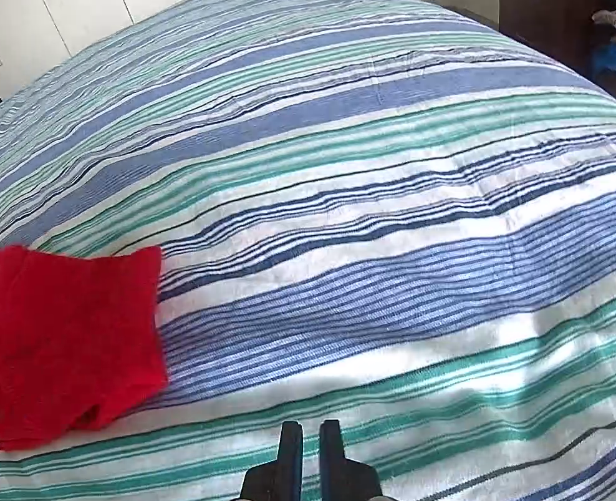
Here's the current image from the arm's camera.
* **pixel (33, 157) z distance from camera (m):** 0.489
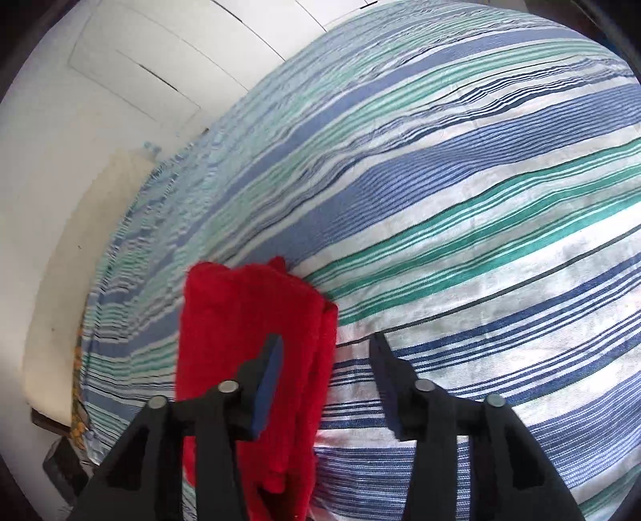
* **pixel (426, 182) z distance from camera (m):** 0.153
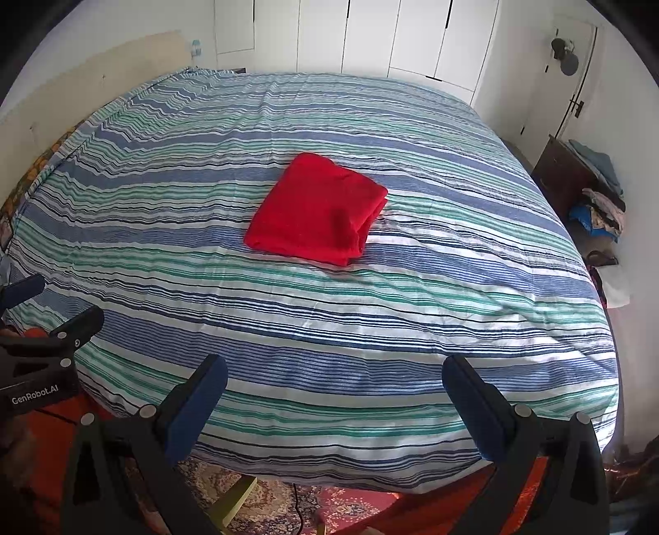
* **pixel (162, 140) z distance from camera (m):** 0.608
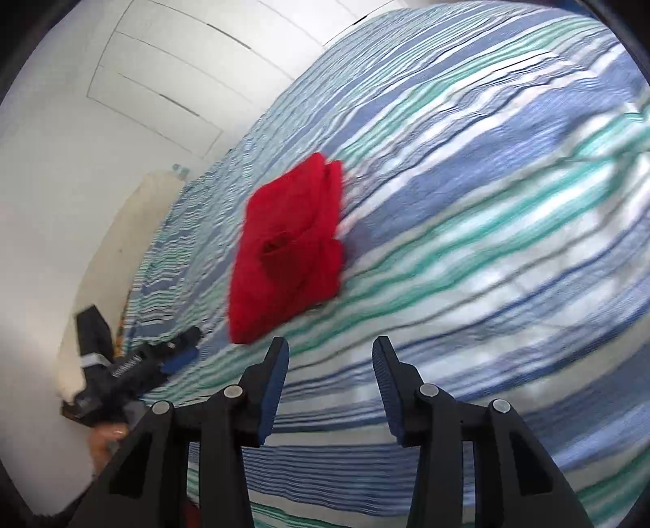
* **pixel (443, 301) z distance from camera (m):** 0.148
